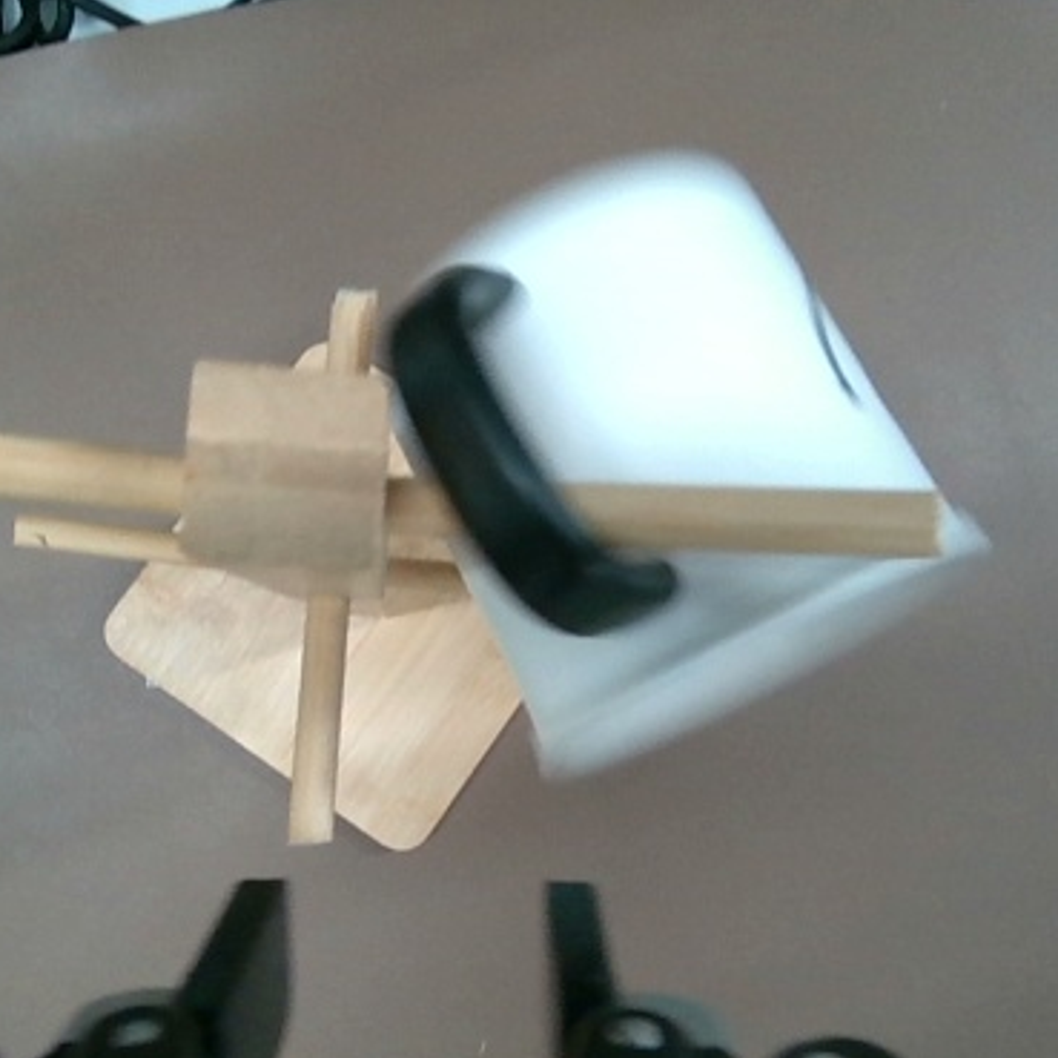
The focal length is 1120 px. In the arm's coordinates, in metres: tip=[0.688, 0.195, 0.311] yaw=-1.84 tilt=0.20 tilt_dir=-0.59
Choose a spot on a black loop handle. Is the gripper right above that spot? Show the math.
Black loop handle: pixel (572, 583)
Where the gripper would land: (414, 784)
Gap right in the picture ≈ 0.023 m
Gap up in the picture ≈ 0.058 m
Picture right, in the arm's axes = (cos(yaw), sin(yaw)) = (cos(-1.84), sin(-1.84)) = (-0.266, -0.964)
Picture up, in the arm's axes = (-sin(yaw), cos(yaw)) = (0.964, -0.266)
Move = gap right · picture right + gap up · picture up = 0.023 · (-0.266, -0.964) + 0.058 · (0.964, -0.266) = (0.050, -0.038) m
Target = tip + move = (0.688, 0.195) + (0.050, -0.038) = (0.738, 0.157) m
Length of the move = √(0.050² + (-0.038)²) = 0.063 m
Lined up (within 0.02 m)? 0.063 ≥ 0.02, so no
